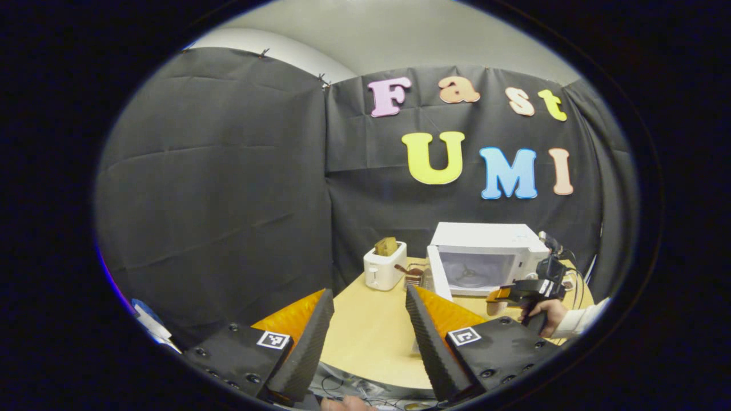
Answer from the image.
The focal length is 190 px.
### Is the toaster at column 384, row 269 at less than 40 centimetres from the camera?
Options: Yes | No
No

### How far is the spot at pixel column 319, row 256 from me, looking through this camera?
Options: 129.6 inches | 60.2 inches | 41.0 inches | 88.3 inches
41.0 inches

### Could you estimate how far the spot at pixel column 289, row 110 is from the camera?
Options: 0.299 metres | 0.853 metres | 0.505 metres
0.853 metres

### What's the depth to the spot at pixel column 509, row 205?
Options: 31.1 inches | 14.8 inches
31.1 inches

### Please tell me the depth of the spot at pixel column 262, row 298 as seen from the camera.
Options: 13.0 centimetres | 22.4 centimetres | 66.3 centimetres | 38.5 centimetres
66.3 centimetres

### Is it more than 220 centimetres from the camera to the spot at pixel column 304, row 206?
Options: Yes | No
No

